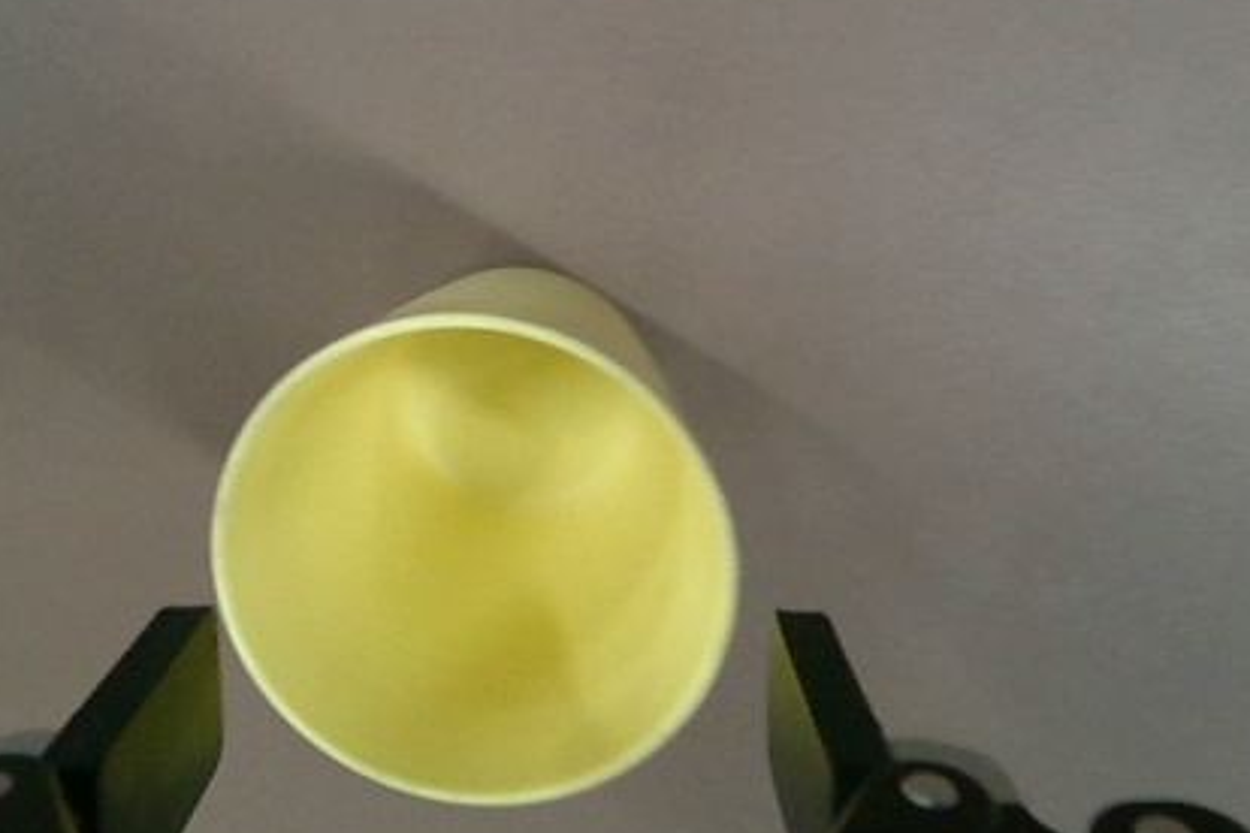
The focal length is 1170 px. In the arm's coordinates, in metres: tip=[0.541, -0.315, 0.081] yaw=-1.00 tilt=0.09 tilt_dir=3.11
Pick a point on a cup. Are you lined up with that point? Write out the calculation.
Cup: at (475, 565)
Going straight down, the gripper lands at: (532, 509)
Error right in the image ≈ -0.010 m
Error up in the image ≈ -0.005 m
Image right, in the arm's axes = (cos(yaw), sin(yaw)) = (cos(-1.00), sin(-1.00)) = (0.540, -0.841)
Image up, in the arm's axes = (-sin(yaw), cos(yaw)) = (0.841, 0.540)
Move = error right · image right + error up · image up = -0.010 · (0.540, -0.841) + (-0.005) · (0.841, 0.540) = (-0.010, 0.006) m
New position = tip + move = (0.541, -0.315) + (-0.010, 0.006) = (0.531, -0.309) m
Length of the move = √((-0.010)² + 0.006²) = 0.012 m
Lined up (within 0.02 m)? 0.012 < 0.02, so yes
